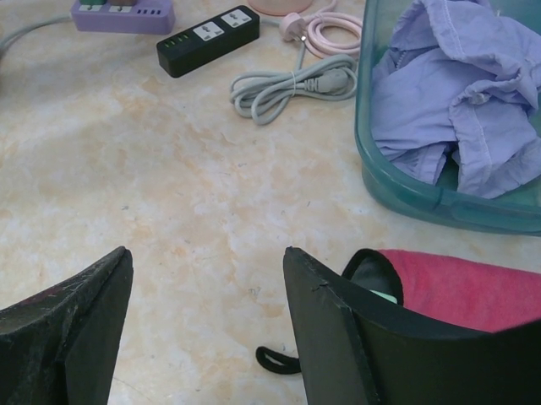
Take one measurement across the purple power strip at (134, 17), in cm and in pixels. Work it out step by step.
True size: about 16.4 cm
Endpoints: (73, 17), (174, 17)
Apparent size = 174 - 73 = 101 px
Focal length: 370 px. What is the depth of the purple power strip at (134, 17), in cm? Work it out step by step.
Depth = focal length * true size / apparent size = 370 * 16.4 / 101 = 60.1 cm
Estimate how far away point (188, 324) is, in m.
0.34
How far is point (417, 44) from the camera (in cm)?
43.2
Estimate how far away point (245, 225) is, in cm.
39.6
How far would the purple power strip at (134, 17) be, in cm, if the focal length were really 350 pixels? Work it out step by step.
Depth = focal length * true size / apparent size = 350 * 16.4 / 101 = 56.8 cm
